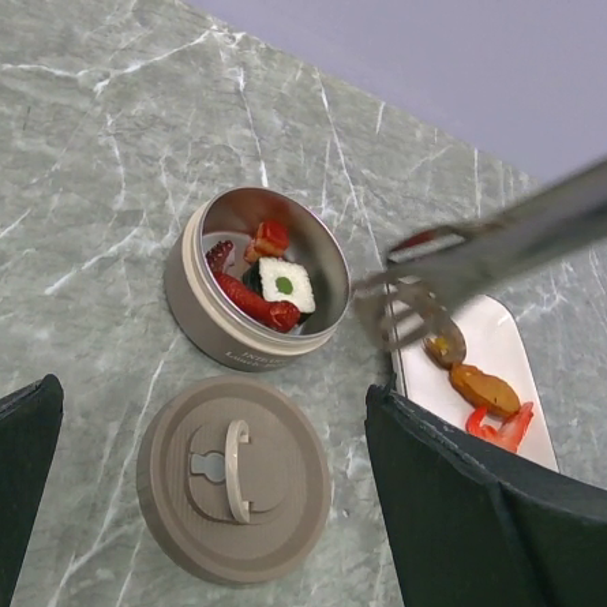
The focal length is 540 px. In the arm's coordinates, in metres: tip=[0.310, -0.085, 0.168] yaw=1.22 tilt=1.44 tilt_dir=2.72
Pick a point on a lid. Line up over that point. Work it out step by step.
Lid: at (232, 471)
Spot straight below the gripper: (73, 503)
Gap right in the image ≈ 0.069 m
Gap up in the image ≈ 0.017 m
Image right, in the arm's axes = (cos(yaw), sin(yaw)) = (cos(1.22), sin(1.22)) = (0.344, 0.939)
Image up, in the arm's axes = (-sin(yaw), cos(yaw)) = (-0.939, 0.344)
Move = gap right * image right + gap up * image up = 0.069 * (0.344, 0.939) + 0.017 * (-0.939, 0.344) = (0.008, 0.071) m
Goal = tip + move = (0.310, -0.085) + (0.008, 0.071) = (0.318, -0.014) m
Length of the move = sqrt(0.008^2 + 0.071^2) = 0.071 m
Lined up already (within 0.02 m)? 0.071 >= 0.02, so no
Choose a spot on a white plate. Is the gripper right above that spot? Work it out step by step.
White plate: at (497, 351)
Spot straight below the gripper: (73, 503)
Gap right in the image ≈ 0.333 m
Gap up in the image ≈ 0.162 m
Image right, in the arm's axes = (cos(yaw), sin(yaw)) = (cos(1.22), sin(1.22)) = (0.344, 0.939)
Image up, in the arm's axes = (-sin(yaw), cos(yaw)) = (-0.939, 0.344)
Move = gap right * image right + gap up * image up = 0.333 * (0.344, 0.939) + 0.162 * (-0.939, 0.344) = (-0.038, 0.368) m
Goal = tip + move = (0.310, -0.085) + (-0.038, 0.368) = (0.272, 0.283) m
Length of the move = sqrt((-0.038)^2 + 0.368^2) = 0.370 m
Lined up (within 0.02 m)? 0.370 >= 0.02, so no
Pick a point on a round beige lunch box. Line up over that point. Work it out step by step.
Round beige lunch box: at (227, 334)
Spot straight below the gripper: (73, 503)
Gap right in the image ≈ 0.063 m
Gap up in the image ≈ 0.095 m
Image right, in the arm's axes = (cos(yaw), sin(yaw)) = (cos(1.22), sin(1.22)) = (0.344, 0.939)
Image up, in the arm's axes = (-sin(yaw), cos(yaw)) = (-0.939, 0.344)
Move = gap right * image right + gap up * image up = 0.063 * (0.344, 0.939) + 0.095 * (-0.939, 0.344) = (-0.068, 0.092) m
Goal = tip + move = (0.310, -0.085) + (-0.068, 0.092) = (0.242, 0.007) m
Length of the move = sqrt((-0.068)^2 + 0.092^2) = 0.114 m
Lined up already (within 0.02 m)? 0.114 >= 0.02, so no
